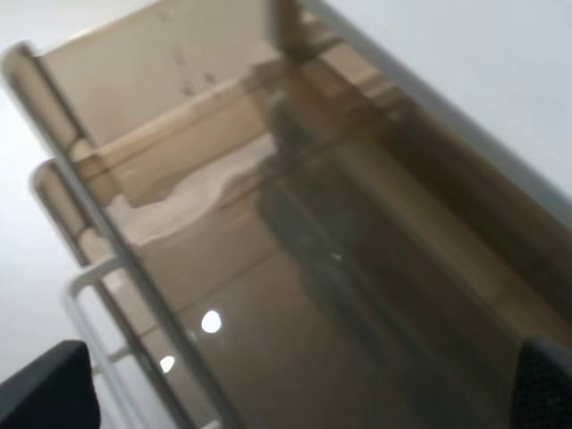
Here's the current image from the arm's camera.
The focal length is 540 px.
Operator: How far is the surface at (357, 255) from me, looking through this camera?
Robot: approx. 42.2 cm
Operator: At what distance from the camera does the surface at (223, 332) appear?
Robot: approx. 39.8 cm
Operator: Guess how far the surface at (330, 284) is from the lens.
Robot: approx. 41.4 cm
